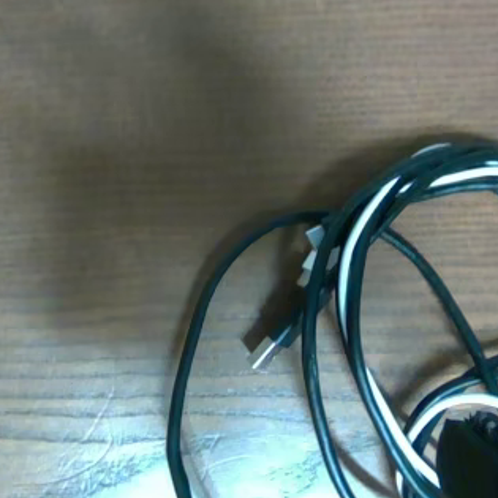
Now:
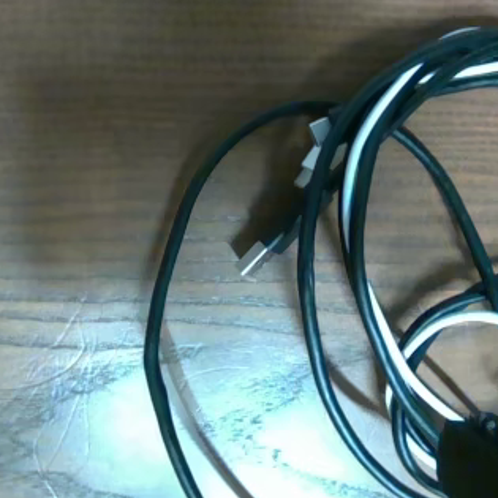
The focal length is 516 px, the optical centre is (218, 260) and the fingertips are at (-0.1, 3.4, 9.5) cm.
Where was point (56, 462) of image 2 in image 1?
out of view
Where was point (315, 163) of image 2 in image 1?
[313, 264]
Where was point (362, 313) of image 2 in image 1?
[364, 397]
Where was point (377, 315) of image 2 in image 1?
[377, 398]
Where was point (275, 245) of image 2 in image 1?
[283, 339]
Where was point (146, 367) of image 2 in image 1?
[168, 453]
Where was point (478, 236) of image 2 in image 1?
[467, 323]
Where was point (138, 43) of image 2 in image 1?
[157, 160]
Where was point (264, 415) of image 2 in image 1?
out of view
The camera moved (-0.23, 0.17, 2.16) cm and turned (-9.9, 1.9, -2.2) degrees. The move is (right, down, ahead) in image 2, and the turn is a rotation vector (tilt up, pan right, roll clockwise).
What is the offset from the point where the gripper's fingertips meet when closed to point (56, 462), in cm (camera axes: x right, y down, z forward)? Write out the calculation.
Match in image 1: out of view, so can't triangulate
Depth by eye ~ 18.8 cm
Right of the camera = (x - centre x) * depth / focal length = (56 - 218) * 18.8 / 516 = -5.9 cm
Down from the camera = (y - centre y) * depth / focal length = (462 - 260) * 18.8 / 516 = 7.4 cm
From the fingertips = (right, down, depth) - fingertips = (-5.9, 7.4, 18.8) - (-0.1, 3.4, 9.5) = (-5.8, 4.0, 9.3) cm
Between the fingers? no
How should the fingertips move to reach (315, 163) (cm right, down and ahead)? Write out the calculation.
Match in image 1: (313, 264)
Lens distortion: small, but there's too little parallax to triangulate reliably
Depth by eye ~ 16.7 cm
Right of the camera = (x - centre x) * depth / focal length = (315 - 218) * 16.7 / 516 = 3.1 cm
Down from the camera = (y - centre y) * depth / focal length = (163 - 260) * 16.7 / 516 = -3.1 cm
From the fingertips = (right, down, depth) - fingertips = (3.1, -3.1, 16.7) - (-0.1, 3.4, 9.5) = (3.2, -6.5, 7.2) cm
Between the fingers? no
